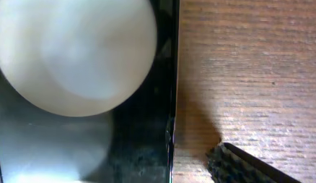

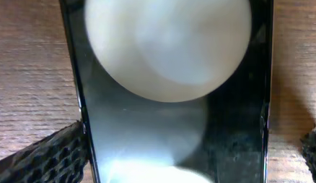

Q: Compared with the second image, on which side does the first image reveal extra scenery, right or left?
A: right
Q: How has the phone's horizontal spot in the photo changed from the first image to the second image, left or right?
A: right
